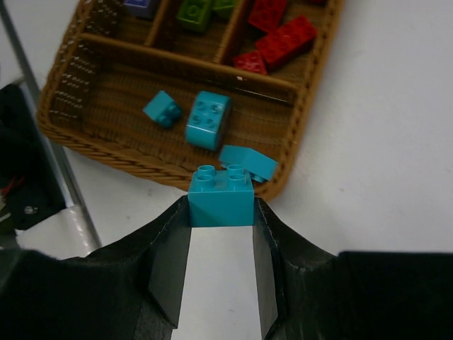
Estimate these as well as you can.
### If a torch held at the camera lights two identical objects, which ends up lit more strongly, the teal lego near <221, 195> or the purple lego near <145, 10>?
the teal lego

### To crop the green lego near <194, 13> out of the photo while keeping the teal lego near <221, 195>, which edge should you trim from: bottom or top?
top

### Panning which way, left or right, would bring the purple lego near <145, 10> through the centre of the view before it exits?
left

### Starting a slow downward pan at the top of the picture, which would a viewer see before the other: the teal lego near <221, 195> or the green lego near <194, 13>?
the green lego

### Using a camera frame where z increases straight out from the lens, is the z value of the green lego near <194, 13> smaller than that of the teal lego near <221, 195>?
no

